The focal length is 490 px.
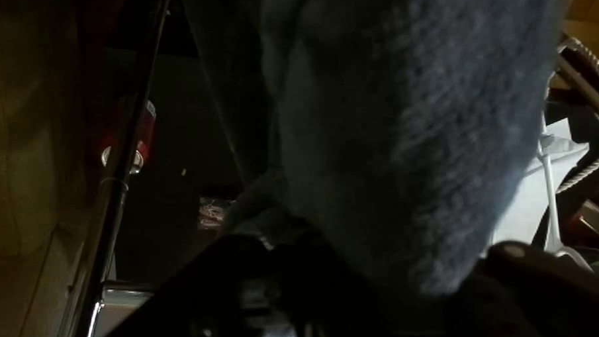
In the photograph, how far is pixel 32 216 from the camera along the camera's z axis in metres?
0.866

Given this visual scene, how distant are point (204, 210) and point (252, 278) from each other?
74.2cm

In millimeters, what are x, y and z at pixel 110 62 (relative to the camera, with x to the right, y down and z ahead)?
(-266, -150, 667)

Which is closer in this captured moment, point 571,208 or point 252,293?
point 252,293

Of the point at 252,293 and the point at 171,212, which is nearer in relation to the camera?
the point at 252,293

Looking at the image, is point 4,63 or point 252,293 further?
point 4,63

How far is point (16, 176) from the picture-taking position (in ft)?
2.585

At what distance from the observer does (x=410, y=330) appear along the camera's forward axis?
0.099 meters

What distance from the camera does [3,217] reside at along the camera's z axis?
0.837m

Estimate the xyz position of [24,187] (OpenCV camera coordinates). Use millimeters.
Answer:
(-480, 34, 815)

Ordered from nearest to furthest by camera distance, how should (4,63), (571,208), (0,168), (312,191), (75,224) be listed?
(312,191) < (4,63) < (0,168) < (571,208) < (75,224)

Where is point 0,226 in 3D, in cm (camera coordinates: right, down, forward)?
(-54.6, 10.5, 85.1)

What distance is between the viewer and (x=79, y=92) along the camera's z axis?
3.419ft

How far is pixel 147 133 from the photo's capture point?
0.656 m

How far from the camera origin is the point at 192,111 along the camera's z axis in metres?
0.734

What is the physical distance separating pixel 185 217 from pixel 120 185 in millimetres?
468

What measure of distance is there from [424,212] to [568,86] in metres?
0.855

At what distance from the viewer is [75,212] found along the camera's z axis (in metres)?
1.082

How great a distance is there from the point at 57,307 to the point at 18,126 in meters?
0.423

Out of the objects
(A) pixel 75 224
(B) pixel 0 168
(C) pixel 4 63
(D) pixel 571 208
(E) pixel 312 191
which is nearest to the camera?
(E) pixel 312 191

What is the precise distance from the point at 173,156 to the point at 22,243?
0.377 meters

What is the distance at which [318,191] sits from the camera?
105 millimetres

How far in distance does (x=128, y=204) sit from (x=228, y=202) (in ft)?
0.605
